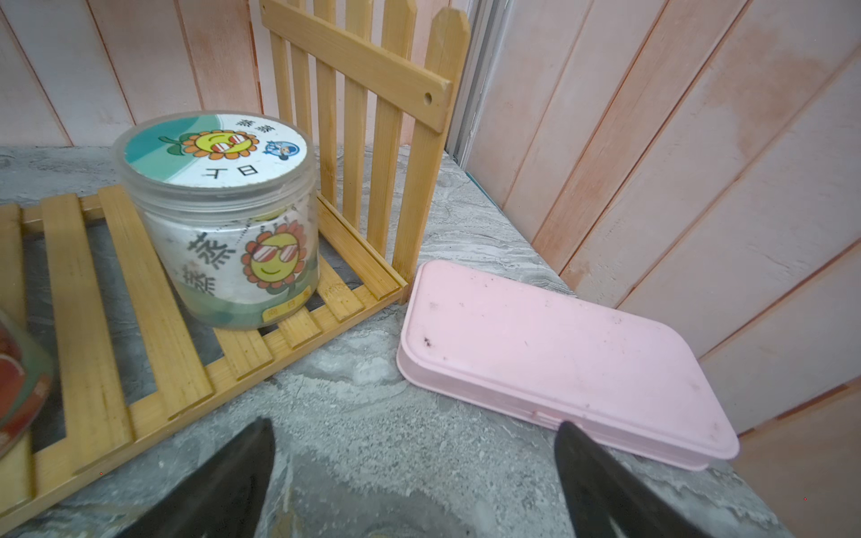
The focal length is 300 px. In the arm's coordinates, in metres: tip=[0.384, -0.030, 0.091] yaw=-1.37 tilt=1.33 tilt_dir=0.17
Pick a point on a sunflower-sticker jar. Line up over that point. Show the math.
Sunflower-sticker jar: pixel (216, 172)
Where the gripper would land: (392, 510)
Offset right in the image ≈ -0.091 m
Offset up in the image ≈ 0.082 m
Image right, in the arm's axes = (cos(yaw), sin(yaw)) = (cos(-1.37), sin(-1.37)) = (0.199, -0.980)
Image up, in the arm's axes = (-sin(yaw), cos(yaw)) = (0.980, 0.199)
Move = offset right × image right + offset up × image up = -0.091 × (0.199, -0.980) + 0.082 × (0.980, 0.199) = (0.062, 0.105) m
Target = tip + move = (0.384, -0.030) + (0.062, 0.105) = (0.446, 0.075) m
Length of the move = √(0.062² + 0.105²) = 0.122 m
Lined up already (within 0.02 m)? 0.122 ≥ 0.02, so no
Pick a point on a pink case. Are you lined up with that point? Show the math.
Pink case: pixel (521, 350)
Where the gripper would land: (392, 510)
Offset right in the image ≈ 0.075 m
Offset up in the image ≈ 0.073 m
Image right, in the arm's axes = (cos(yaw), sin(yaw)) = (cos(-1.37), sin(-1.37)) = (0.199, -0.980)
Image up, in the arm's axes = (-sin(yaw), cos(yaw)) = (0.980, 0.199)
Move = offset right × image right + offset up × image up = 0.075 × (0.199, -0.980) + 0.073 × (0.980, 0.199) = (0.086, -0.059) m
Target = tip + move = (0.384, -0.030) + (0.086, -0.059) = (0.470, -0.089) m
Length of the move = √(0.086² + (-0.059)²) = 0.104 m
Lined up (within 0.02 m)? 0.104 ≥ 0.02, so no
